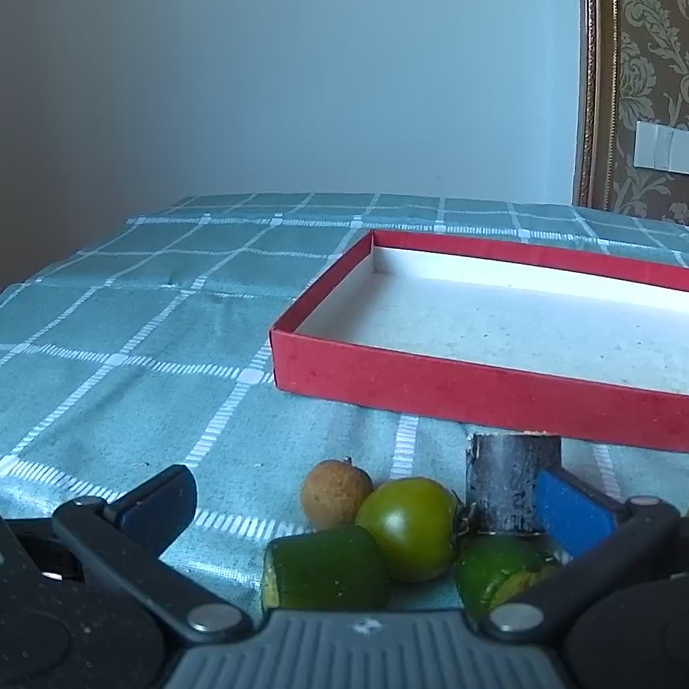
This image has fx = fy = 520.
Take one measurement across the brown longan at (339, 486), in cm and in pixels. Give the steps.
Physical size ~ 2.7 cm
Edge pixels: (308, 523), (357, 466)
Size in pixels = sqrt((357 - 308)**2 + (523 - 466)**2) = 75 px
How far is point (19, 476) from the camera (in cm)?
18.9
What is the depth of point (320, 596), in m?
0.121
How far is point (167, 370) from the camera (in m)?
0.277
